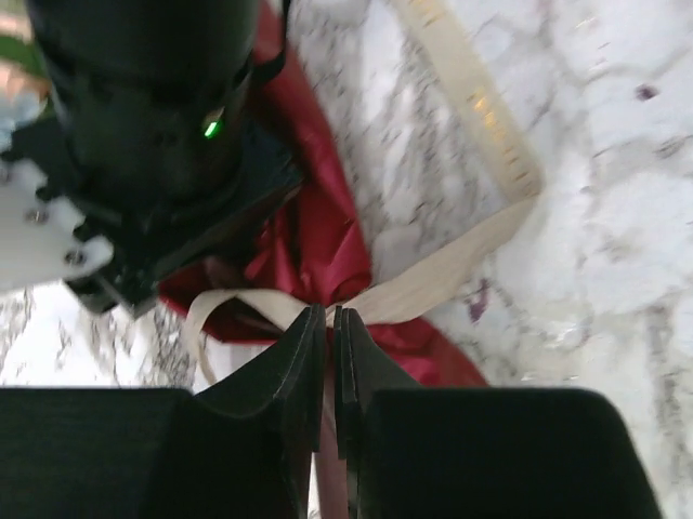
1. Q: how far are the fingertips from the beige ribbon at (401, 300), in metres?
0.086 m
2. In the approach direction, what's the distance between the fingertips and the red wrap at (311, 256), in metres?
0.060 m
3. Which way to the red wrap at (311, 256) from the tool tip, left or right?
Left
